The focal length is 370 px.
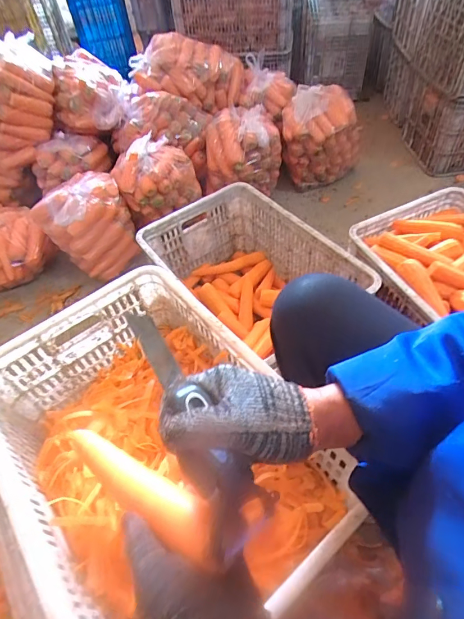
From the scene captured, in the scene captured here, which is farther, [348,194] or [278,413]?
[348,194]

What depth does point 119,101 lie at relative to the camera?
52.59 inches

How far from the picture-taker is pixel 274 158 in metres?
1.314

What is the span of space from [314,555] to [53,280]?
3.796 ft

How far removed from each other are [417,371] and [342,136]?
1.201 m

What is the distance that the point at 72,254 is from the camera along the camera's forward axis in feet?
3.814

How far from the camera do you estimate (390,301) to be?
840 mm

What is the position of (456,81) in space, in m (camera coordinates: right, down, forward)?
(0.711, -0.720, 1.180)

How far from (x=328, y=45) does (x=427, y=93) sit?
85.5 centimetres

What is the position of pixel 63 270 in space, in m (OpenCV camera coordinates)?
(-0.579, -0.134, 1.282)

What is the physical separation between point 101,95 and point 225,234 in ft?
2.248

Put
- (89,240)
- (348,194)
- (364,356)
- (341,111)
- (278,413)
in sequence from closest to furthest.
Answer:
(278,413)
(364,356)
(89,240)
(341,111)
(348,194)

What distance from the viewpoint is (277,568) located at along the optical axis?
1.810 feet

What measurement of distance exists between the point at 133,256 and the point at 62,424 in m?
0.690

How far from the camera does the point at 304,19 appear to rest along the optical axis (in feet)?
6.134

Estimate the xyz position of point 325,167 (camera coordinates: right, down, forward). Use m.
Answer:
(0.345, -0.525, 1.376)

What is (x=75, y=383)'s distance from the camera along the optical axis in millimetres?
863

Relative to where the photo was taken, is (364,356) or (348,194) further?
(348,194)

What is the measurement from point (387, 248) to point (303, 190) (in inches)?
28.71

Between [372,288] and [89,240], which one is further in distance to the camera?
[89,240]

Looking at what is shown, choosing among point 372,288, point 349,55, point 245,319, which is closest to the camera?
point 372,288

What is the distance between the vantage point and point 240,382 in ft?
0.974

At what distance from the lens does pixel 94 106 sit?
4.366ft
